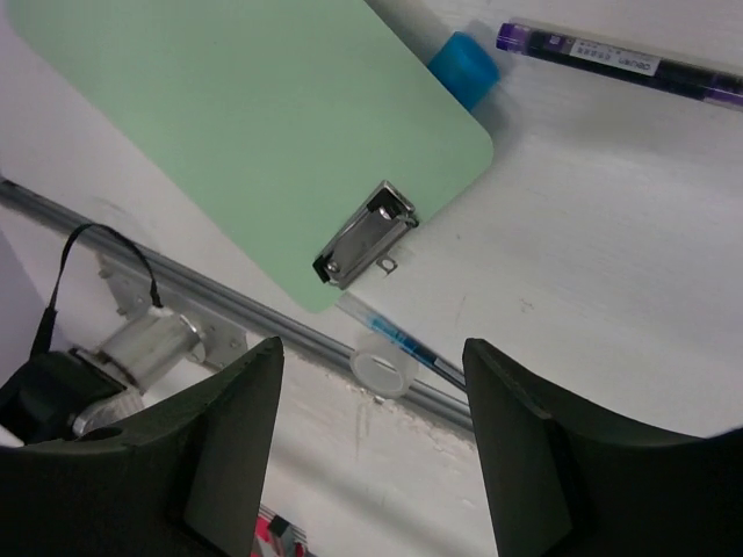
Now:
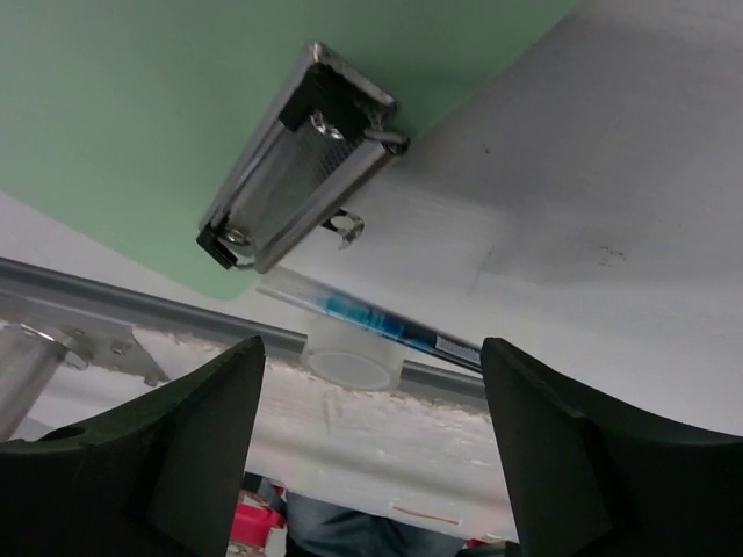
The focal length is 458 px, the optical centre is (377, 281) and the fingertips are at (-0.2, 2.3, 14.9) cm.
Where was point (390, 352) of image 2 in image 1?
[406, 363]
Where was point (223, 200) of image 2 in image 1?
[332, 244]
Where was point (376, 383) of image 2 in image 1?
[393, 388]
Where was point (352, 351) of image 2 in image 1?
[382, 355]
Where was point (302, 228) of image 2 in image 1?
[366, 262]
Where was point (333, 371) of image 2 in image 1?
[366, 375]
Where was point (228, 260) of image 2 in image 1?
[325, 278]
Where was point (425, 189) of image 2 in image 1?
[429, 254]
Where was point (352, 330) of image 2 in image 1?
[384, 342]
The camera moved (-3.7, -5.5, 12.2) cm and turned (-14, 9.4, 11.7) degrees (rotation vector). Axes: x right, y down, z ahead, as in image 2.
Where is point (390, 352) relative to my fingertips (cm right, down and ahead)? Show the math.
Same point in image 1: (406, 363)
Lens distortion: small
With the camera's turn undone = (406, 363) rotated by (14, -9.4, -11.7) degrees = (335, 251)
Disparity in y = 251 - 352 = -101 px
Pixels from centre = 251 - 281 = -30 px
Depth = (focal length × move down - pixels from centre × move ahead) / disparity = (458 × (-5.5) - (-30) × 12.2) / (-101) = (-2519 - (-366)) / (-101) = -2153 / (-101) = 21.3 cm
Right of the camera = (x - centre x) × depth / focal length = (390 - 377) × 21.3 / 458 = 0.6 cm
Down from the camera = (y - centre y) × depth / focal length = (352 - 281) × 21.3 / 458 = 3.3 cm
Offset = (right, down, depth) - fingertips = (0.6, 3.3, 21.3) - (-0.2, 2.3, 14.9) = (0.8, 1.0, 6.4) cm
Is that point where the fingertips would close? no
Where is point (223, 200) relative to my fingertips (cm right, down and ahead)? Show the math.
Same point in image 1: (332, 244)
Lens distortion: small
With the camera's turn undone = (332, 244) rotated by (14, -9.4, -11.7) degrees = (231, 143)
Disparity in y = 143 - 200 = -57 px
Pixels from centre = 143 - 281 = -138 px
Depth = (focal length × move down - pixels from centre × move ahead) / disparity = (458 × (-5.5) - (-138) × 12.2) / (-57) = (-2519 - (-1683.6)) / (-57) = -835.4 / (-57) = 14.7 cm
Right of the camera = (x - centre x) × depth / focal length = (223 - 377) × 14.7 / 458 = -4.9 cm
Down from the camera = (y - centre y) × depth / focal length = (200 - 281) × 14.7 / 458 = -2.6 cm
Offset = (right, down, depth) - fingertips = (-4.9, -2.6, 14.7) - (-0.2, 2.3, 14.9) = (-4.7, -4.9, -0.2) cm
Is that point where the fingertips would close? no
